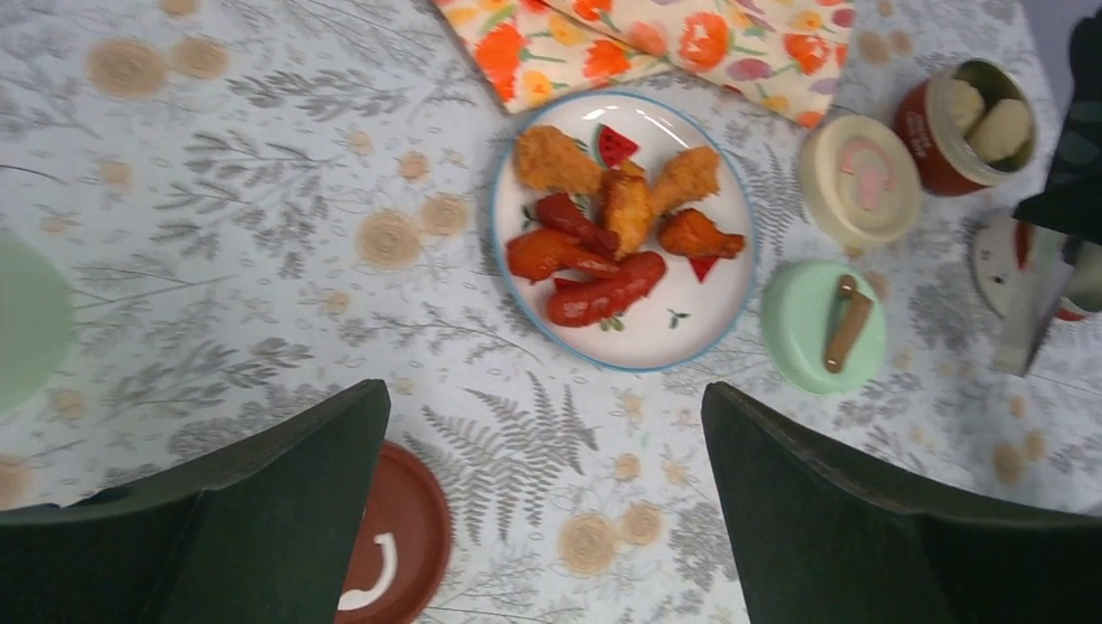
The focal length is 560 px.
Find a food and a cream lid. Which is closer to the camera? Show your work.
Food: at (556, 168), depth ≈ 36.9 cm
Cream lid: at (859, 172), depth ≈ 47.5 cm
Comparison: 36.9 < 47.5
Answer: food
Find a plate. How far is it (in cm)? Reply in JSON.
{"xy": [679, 321], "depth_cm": 40.7}
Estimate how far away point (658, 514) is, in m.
0.387
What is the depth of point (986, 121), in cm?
49.2
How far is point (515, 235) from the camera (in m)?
0.377
